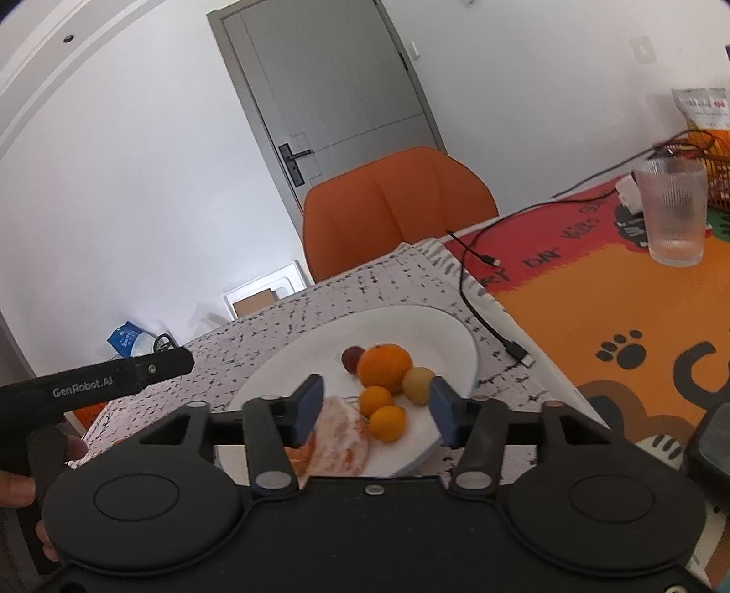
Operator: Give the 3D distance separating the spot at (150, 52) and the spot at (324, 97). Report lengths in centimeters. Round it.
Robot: roughly 111 centimeters
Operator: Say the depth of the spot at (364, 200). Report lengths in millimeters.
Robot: roughly 816 millimeters
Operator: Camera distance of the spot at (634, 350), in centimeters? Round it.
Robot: roughly 20 centimeters
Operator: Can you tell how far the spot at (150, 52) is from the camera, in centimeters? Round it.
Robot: roughly 120 centimeters
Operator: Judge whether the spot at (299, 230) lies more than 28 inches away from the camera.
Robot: yep
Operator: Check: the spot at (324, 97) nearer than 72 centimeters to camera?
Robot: nope
